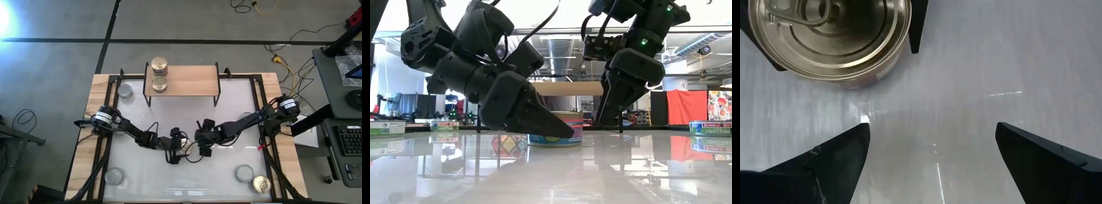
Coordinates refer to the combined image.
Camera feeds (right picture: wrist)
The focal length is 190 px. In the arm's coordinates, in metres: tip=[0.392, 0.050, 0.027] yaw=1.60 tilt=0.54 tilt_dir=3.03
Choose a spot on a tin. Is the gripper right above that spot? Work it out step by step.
Tin: pixel (830, 34)
Where the gripper would land: (930, 133)
Error right in the image ≈ -0.061 m
Error up in the image ≈ 0.053 m
Image right, in the arm's axes = (cos(yaw), sin(yaw)) = (cos(1.60), sin(1.60)) = (-0.029, 1.000)
Image up, in the arm's axes = (-sin(yaw), cos(yaw)) = (-1.000, -0.029)
Move = error right · image right + error up · image up = -0.061 · (-0.029, 1.000) + 0.053 · (-1.000, -0.029) = (-0.051, -0.063) m
New position = tip + move = (0.392, 0.050) + (-0.051, -0.063) = (0.341, -0.013) m
Length of the move = √((-0.051)² + (-0.063)²) = 0.081 m
Lined up (within 0.02 m)? 0.081 ≥ 0.02, so no
